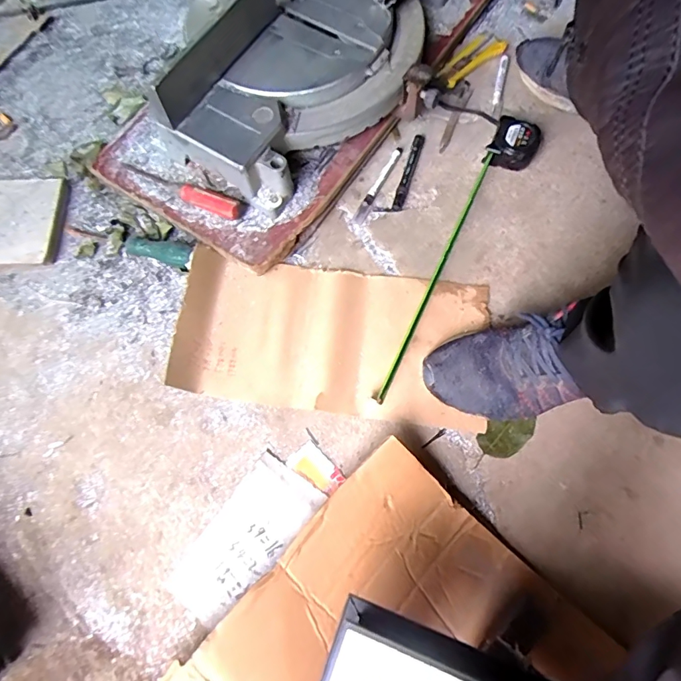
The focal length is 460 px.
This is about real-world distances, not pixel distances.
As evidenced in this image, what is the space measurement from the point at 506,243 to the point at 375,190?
0.642ft

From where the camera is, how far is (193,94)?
0.563 meters

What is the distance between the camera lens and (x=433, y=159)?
672mm

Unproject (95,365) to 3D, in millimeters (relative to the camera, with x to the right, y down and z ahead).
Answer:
(-308, 31, 577)

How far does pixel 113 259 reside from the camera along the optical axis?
61.8cm

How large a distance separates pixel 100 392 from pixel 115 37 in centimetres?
58.6

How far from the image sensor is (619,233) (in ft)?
2.076

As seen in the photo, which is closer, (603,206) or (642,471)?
(642,471)

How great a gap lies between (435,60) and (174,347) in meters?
0.567

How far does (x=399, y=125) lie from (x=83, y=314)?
51.8 cm

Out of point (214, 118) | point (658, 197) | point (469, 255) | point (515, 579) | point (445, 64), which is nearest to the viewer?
point (658, 197)

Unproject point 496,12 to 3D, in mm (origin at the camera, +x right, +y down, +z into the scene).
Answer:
(261, -548, 760)

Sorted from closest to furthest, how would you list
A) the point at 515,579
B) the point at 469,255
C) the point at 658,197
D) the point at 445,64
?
the point at 658,197 → the point at 515,579 → the point at 469,255 → the point at 445,64

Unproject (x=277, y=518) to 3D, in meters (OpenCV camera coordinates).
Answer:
(-0.072, 0.202, 0.529)

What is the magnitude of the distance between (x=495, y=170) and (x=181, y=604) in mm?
677

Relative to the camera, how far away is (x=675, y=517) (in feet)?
1.747

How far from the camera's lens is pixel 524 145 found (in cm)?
63.1

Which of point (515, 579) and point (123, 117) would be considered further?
point (123, 117)

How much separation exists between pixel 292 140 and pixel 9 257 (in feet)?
1.311

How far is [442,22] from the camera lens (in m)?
0.698

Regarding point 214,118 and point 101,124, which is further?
point 101,124

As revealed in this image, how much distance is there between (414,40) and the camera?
0.627 m

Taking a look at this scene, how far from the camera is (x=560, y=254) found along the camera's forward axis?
63.1 centimetres
